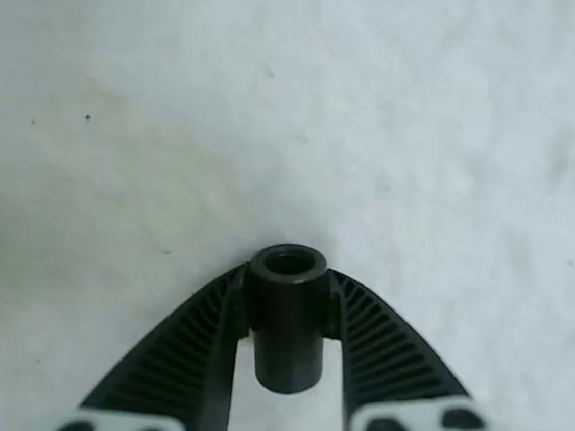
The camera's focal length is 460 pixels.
Operator: How far is point <520, 164> from where the picture was taken (inches)? Answer in a sentence.
Robot: That's 5.0 inches.
Operator: Which one is more distant from the lens: point <464, 144> or point <567, 389>? Answer in a sentence.
Robot: I think point <567, 389>.
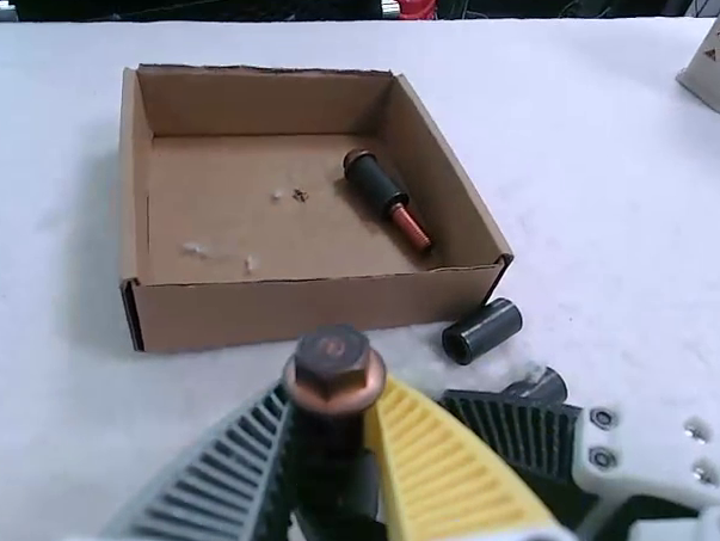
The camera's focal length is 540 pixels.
Operator: How far is point <134, 309> from where the picture was taken (inches)? Answer in a sentence.
Robot: That's 7.6 inches.
Operator: Which one is more distant from the lens: point <308, 382> or point <545, 195>? Answer in a sentence.
Robot: I think point <545, 195>.
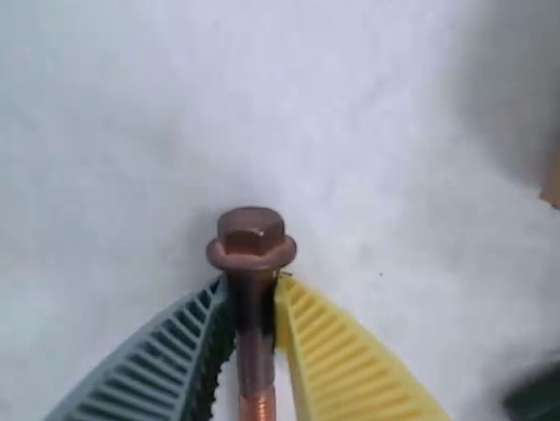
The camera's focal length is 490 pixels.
Operator: How far is point <468, 333> from where the picture was taken (inches)? Answer in a sentence.
Robot: That's 5.2 inches.
